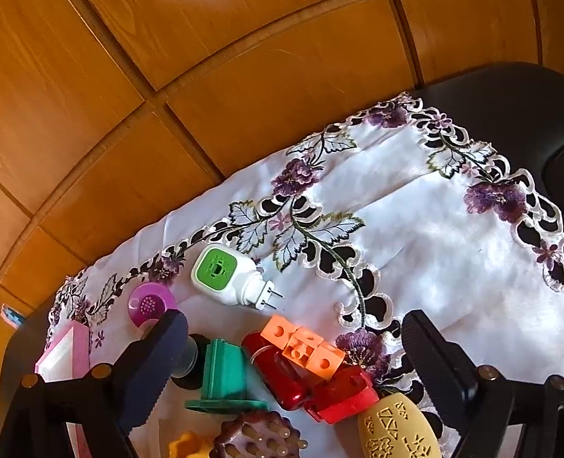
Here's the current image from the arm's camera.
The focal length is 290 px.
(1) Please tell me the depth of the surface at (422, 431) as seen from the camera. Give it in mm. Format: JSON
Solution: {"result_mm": 119}
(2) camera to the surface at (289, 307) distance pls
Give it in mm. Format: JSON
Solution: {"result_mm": 247}
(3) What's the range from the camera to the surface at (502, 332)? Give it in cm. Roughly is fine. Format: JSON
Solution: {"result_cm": 14}
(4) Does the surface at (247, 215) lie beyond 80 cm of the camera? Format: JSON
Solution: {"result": false}
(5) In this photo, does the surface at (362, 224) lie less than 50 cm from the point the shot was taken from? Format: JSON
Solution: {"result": true}
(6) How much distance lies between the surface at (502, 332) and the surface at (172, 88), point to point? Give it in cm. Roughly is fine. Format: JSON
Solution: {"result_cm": 47}
